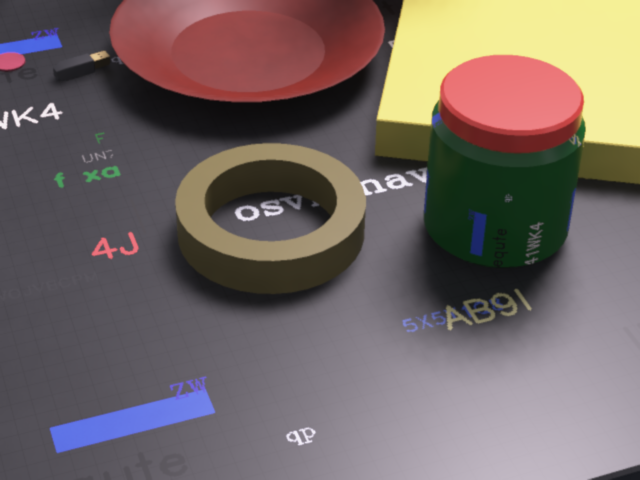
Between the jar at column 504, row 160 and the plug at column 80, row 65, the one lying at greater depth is the plug.
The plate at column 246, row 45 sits 95 centimetres from the camera.
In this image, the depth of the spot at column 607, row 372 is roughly 71 centimetres.
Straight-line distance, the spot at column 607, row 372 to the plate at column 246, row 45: 37 centimetres.
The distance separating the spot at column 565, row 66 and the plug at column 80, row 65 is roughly 32 centimetres.
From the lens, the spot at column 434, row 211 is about 77 centimetres away.
